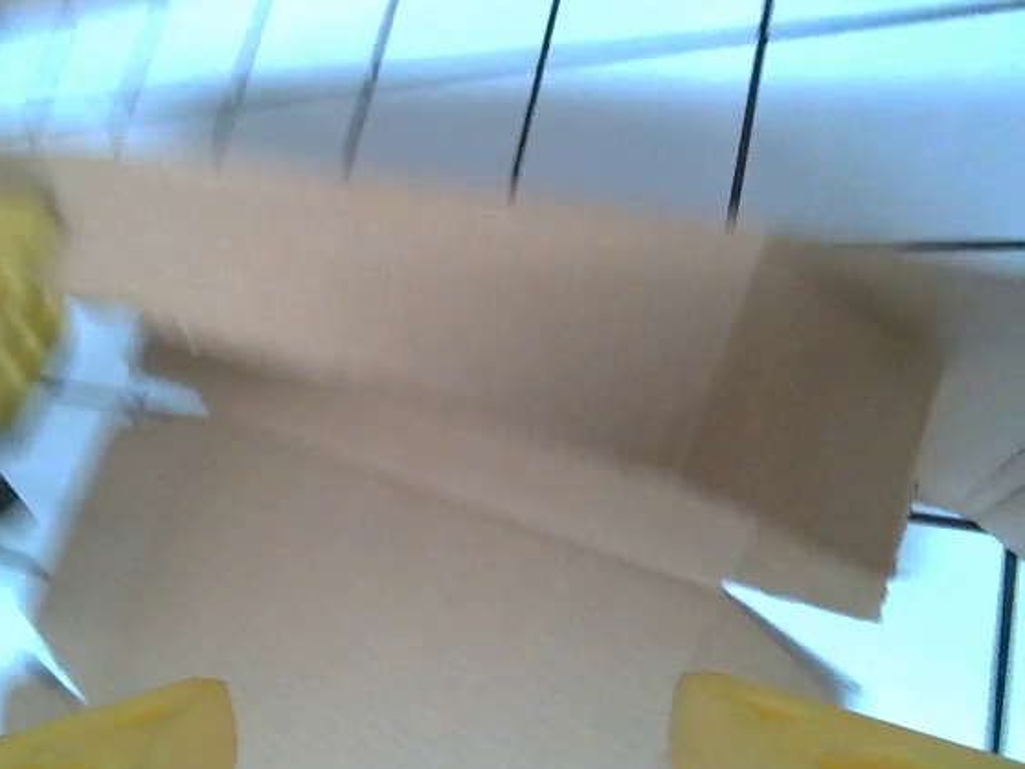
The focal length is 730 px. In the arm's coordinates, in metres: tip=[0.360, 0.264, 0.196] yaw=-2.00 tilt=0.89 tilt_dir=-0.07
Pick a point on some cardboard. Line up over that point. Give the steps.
Cardboard: pixel (401, 551)
Spot straight below the gripper: (664, 711)
Gap right in the image ~ -0.102 m
Gap up in the image ~ 0.066 m
Image right, in the arm's axes = (cos(yaw), sin(yaw)) = (cos(-2.00), sin(-2.00)) = (-0.416, -0.909)
Image up, in the arm's axes = (-sin(yaw), cos(yaw)) = (0.909, -0.416)
Move = gap right * image right + gap up * image up = -0.102 * (-0.416, -0.909) + 0.066 * (0.909, -0.416) = (0.102, 0.065) m
New position = tip + move = (0.360, 0.264) + (0.102, 0.065) = (0.462, 0.329) m
Length of the move = sqrt(0.102**2 + 0.065**2) = 0.121 m
Lined up already (within 0.02 m)? 0.121 >= 0.02, so no
